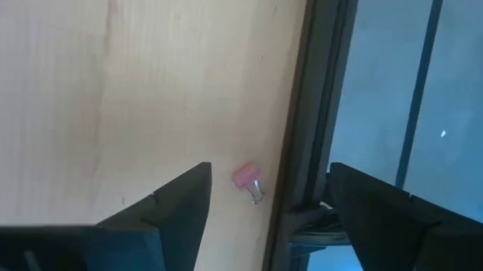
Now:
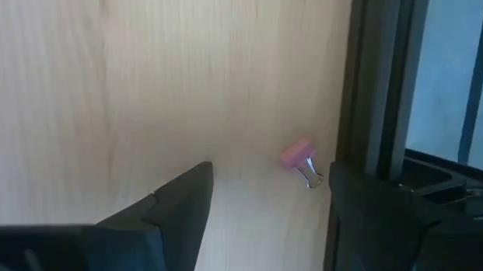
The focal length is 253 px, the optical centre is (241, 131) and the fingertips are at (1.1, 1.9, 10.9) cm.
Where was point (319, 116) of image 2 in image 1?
[265, 148]
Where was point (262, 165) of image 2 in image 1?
[218, 183]
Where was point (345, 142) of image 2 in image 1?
[283, 170]
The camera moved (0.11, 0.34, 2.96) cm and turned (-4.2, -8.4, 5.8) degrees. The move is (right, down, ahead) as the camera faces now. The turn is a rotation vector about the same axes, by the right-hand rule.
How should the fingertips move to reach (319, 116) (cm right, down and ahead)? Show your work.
Same point in image 1: (265, 148)
Lens distortion: small
With the camera's turn undone = (265, 148) rotated by (4.2, 8.4, -5.8) degrees = (304, 125)
Parallax in x = 304 - 319 = -15 px
Pixels from centre = 304 - 241 = 63 px
Depth = (focal length * move right - pixels from centre * move ahead) / parallax = (253 * 0.11 - 63 * 2.96) / (-15) = (27.83 - 186.48) / (-15) = -158.65 / (-15) = 10.6 cm
Right of the camera = (x - centre x) * depth / focal length = (319 - 241) * 10.6 / 253 = 3.3 cm
Down from the camera = (y - centre y) * depth / focal length = (116 - 131) * 10.6 / 253 = -0.6 cm
Offset = (right, down, depth) - fingertips = (3.3, -0.6, 10.6) - (1.1, 1.9, 10.9) = (2.2, -2.5, -0.3) cm
If I closed now, would that point be between the fingertips? no
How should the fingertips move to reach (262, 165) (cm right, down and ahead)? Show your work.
Same point in image 1: (218, 183)
Lens distortion: small
With the camera's turn undone = (218, 183) rotated by (4.2, 8.4, -5.8) degrees = (260, 164)
Parallax in x = 260 - 262 = -2 px, too small to triangulate
Depth: about 10.9 cm
Right of the camera = (x - centre x) * depth / focal length = (262 - 241) * 10.9 / 253 = 0.9 cm
Down from the camera = (y - centre y) * depth / focal length = (165 - 131) * 10.9 / 253 = 1.5 cm
Offset = (right, down, depth) - fingertips = (0.9, 1.5, 10.9) - (1.1, 1.9, 10.9) = (-0.2, -0.4, 0.0) cm
If I closed now, would that point be between the fingertips? yes
